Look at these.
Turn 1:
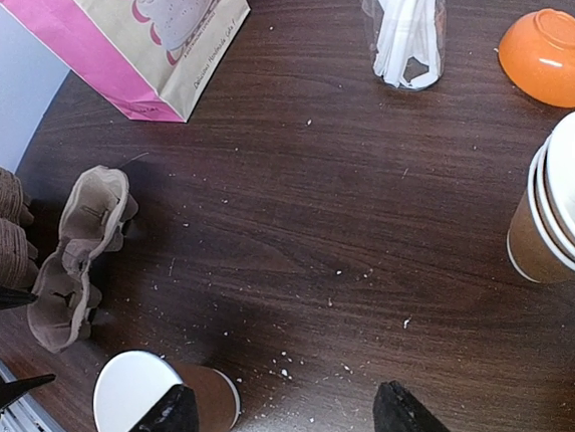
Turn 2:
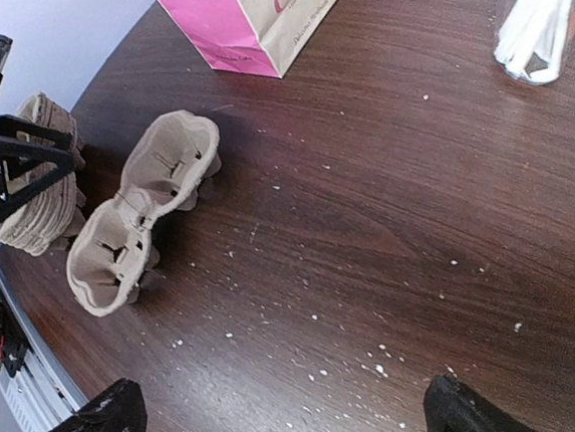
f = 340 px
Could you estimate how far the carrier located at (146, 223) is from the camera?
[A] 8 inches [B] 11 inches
[B]

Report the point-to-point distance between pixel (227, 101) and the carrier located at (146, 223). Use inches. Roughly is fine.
7 inches

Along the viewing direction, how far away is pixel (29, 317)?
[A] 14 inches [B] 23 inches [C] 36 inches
[A]

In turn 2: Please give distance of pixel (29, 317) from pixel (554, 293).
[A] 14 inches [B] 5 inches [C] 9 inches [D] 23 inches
[D]

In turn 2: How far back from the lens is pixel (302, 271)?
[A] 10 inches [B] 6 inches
[A]

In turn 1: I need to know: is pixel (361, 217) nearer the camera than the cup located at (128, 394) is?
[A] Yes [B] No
[B]

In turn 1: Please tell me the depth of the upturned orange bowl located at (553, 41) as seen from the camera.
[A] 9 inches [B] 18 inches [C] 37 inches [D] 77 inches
[A]

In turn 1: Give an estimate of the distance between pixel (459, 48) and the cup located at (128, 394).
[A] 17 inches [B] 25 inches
[A]

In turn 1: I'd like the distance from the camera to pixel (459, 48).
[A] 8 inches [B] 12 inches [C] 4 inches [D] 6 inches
[B]

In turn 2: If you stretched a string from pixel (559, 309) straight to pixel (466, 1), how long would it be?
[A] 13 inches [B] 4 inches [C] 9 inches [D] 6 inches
[A]

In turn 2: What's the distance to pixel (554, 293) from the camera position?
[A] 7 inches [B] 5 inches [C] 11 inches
[A]

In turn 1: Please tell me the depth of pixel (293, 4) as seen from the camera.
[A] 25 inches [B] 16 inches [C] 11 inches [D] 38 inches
[B]

